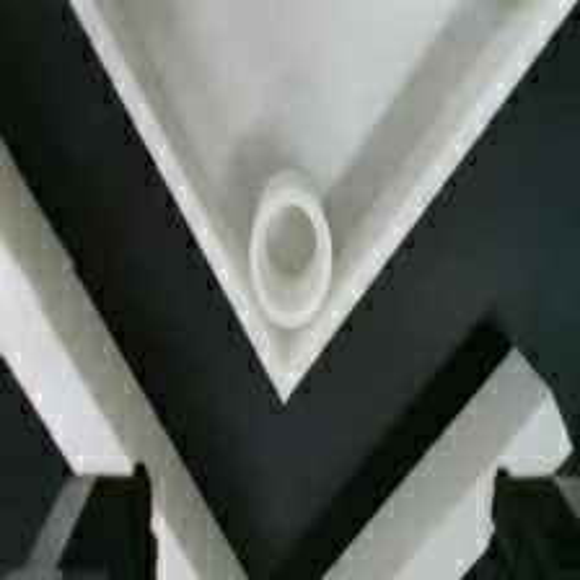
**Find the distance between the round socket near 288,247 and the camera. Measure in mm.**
185 mm.

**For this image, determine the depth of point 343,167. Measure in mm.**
181 mm.

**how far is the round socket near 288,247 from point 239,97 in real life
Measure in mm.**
42 mm.

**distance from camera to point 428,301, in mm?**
195 mm.

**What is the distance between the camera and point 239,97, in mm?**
174 mm.

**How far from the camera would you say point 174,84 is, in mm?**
171 mm.

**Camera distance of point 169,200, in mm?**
181 mm.

